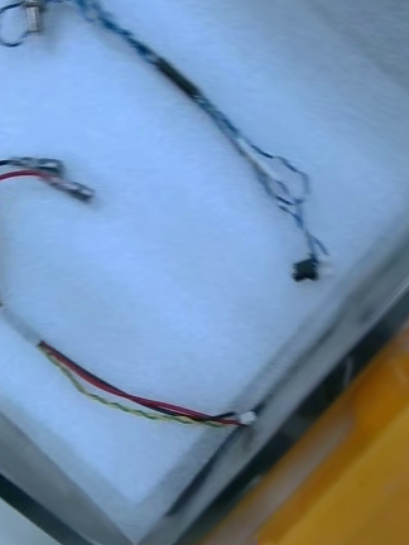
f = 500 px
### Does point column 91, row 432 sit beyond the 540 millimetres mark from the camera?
no

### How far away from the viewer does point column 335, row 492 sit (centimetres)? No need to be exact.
About 15 centimetres from the camera.

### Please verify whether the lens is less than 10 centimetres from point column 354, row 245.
no

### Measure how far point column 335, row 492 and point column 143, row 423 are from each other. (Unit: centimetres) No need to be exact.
It's about 10 centimetres.

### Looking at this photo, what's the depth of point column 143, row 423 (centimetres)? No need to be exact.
About 22 centimetres from the camera.

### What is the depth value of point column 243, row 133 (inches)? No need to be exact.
Looks like 8 inches.

